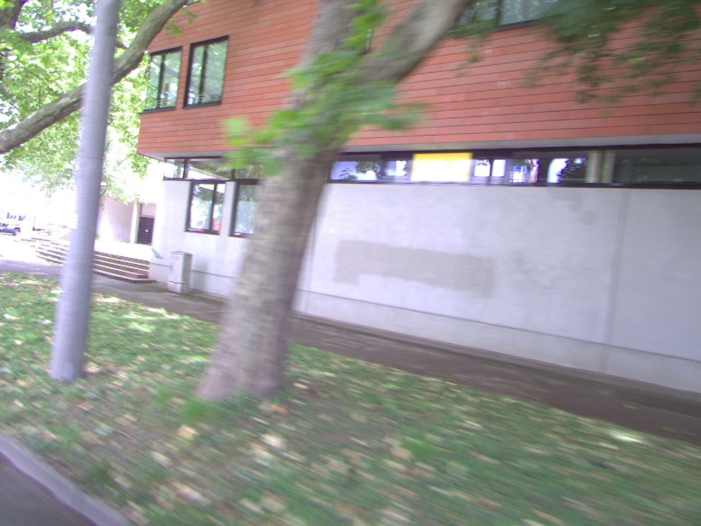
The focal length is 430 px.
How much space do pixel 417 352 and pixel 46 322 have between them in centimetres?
582

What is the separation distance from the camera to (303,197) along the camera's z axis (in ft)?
10.8

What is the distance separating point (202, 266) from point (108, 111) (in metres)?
9.49

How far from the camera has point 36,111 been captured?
9931 millimetres

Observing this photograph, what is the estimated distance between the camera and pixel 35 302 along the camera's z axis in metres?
7.16

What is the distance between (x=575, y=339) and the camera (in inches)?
308

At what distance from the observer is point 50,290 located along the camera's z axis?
898 centimetres

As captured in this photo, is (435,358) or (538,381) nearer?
(538,381)

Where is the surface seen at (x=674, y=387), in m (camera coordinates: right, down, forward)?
(5.27, 1.95, 7.04)

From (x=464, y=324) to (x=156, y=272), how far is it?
33.3 feet

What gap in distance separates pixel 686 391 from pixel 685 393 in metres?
0.11

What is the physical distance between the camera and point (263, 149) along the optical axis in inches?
102

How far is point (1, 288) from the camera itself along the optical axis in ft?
27.2

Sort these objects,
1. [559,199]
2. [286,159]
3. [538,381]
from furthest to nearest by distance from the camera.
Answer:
[559,199]
[538,381]
[286,159]

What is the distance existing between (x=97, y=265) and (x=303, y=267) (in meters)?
2.06

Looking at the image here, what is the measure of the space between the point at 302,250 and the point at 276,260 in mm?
217

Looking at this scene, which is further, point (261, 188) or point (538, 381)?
point (538, 381)

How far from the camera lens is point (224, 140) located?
7.95ft

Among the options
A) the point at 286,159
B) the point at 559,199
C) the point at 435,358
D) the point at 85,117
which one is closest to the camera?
the point at 286,159

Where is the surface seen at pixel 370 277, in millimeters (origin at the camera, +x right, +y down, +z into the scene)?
(477, 324, 10023)

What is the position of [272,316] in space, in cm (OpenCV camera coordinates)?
(-59, 39, 327)

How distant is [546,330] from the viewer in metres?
8.07

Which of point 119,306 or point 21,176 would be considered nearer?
point 119,306
